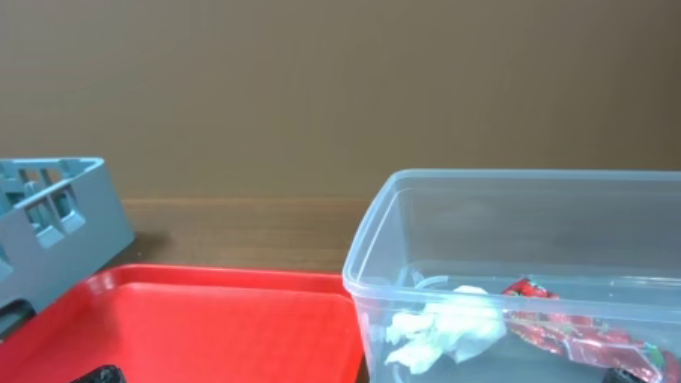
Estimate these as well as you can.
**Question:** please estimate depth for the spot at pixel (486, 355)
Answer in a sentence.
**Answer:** The estimated depth of the spot at pixel (486, 355) from the camera is 26.7 cm.

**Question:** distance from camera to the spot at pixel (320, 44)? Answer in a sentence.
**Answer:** Relative to the camera, the spot at pixel (320, 44) sits at a depth of 57.2 cm.

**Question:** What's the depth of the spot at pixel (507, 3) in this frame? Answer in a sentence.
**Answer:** The camera is separated from the spot at pixel (507, 3) by 50.9 cm.

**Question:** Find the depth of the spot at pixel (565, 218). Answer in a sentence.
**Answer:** The photo places the spot at pixel (565, 218) at a depth of 39.1 cm.

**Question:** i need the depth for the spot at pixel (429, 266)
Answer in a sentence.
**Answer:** From the viewpoint of this photo, the spot at pixel (429, 266) is 44.5 cm away.

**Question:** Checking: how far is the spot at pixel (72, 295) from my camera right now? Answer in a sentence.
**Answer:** The camera is separated from the spot at pixel (72, 295) by 46.3 cm.

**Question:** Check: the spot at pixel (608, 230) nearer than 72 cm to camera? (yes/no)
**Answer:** Yes.

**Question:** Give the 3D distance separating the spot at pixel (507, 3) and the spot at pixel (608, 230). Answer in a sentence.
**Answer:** The spot at pixel (507, 3) and the spot at pixel (608, 230) sit about 26.3 cm from each other.

